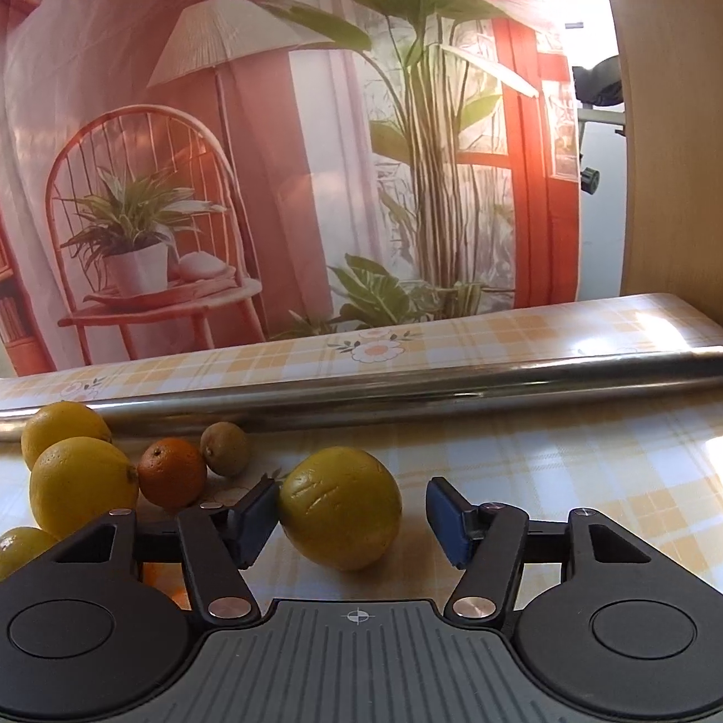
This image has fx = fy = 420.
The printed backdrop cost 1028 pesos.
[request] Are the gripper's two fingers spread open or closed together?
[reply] The gripper's two fingers are spread open.
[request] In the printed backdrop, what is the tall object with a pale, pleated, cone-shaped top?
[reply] It is a floor lamp with a pleated shade.
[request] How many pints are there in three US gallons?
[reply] There are 24 US pints in three US gallons.
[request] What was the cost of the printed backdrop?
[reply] 1028 pesos
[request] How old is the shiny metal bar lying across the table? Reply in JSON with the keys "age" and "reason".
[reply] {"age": null, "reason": "The photo can't show how old the metal bar is."}
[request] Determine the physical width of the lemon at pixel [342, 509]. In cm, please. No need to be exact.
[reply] About 4cm.
